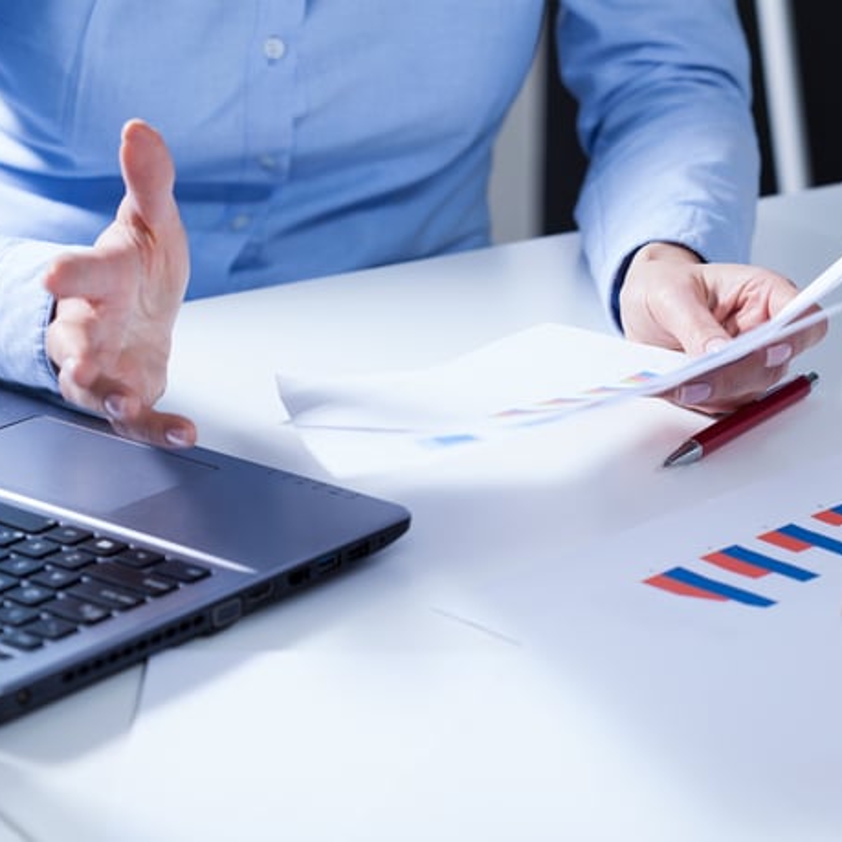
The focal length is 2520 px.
Q1. Tell me if the red pen is wider than 0.03 meters.
1: Yes 2: No
A1. 2

Q2. What's the distance from my viewpoint to the red pen?
1: 2.9 meters 2: 1.4 meters
A2. 2

